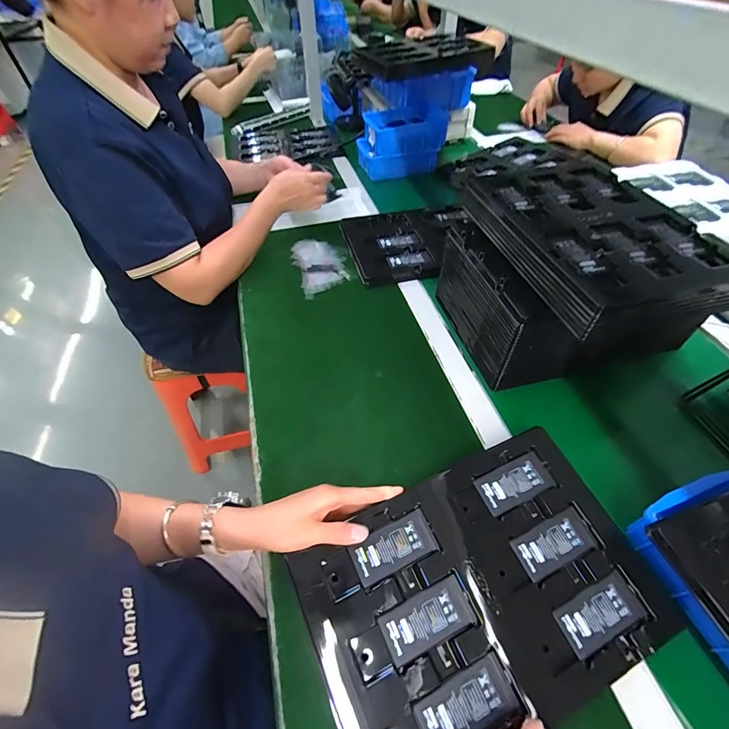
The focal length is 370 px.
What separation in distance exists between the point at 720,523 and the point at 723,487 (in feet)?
0.187

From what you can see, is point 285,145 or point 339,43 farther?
point 339,43

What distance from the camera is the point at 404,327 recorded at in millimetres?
633

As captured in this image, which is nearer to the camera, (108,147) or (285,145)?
(108,147)

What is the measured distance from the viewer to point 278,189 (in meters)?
0.726

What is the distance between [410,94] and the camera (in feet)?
3.412

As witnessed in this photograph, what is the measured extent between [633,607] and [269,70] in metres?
1.872

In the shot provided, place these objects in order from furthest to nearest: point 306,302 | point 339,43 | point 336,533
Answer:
1. point 339,43
2. point 306,302
3. point 336,533

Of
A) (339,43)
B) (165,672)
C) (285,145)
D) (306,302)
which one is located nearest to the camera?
(165,672)

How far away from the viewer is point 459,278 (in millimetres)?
600

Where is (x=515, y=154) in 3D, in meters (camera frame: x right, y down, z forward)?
(0.419, -0.583, 1.054)

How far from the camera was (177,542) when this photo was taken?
0.389m

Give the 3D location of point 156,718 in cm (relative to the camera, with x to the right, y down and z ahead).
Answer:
(-12.0, 20.3, 21.0)

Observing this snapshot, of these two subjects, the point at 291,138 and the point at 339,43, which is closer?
the point at 291,138

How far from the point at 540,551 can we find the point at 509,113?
1.545 metres

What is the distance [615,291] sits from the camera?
1.369 ft

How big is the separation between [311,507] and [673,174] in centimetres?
108.2

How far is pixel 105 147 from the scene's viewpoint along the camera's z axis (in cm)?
54.3

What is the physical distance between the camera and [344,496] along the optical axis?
385mm

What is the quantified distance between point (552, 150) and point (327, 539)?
118.9 centimetres

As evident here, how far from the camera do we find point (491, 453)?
1.453 ft

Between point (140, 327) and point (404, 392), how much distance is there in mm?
621

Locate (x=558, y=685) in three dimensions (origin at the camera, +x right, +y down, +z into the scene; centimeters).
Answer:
(17.5, 28.9, 33.1)
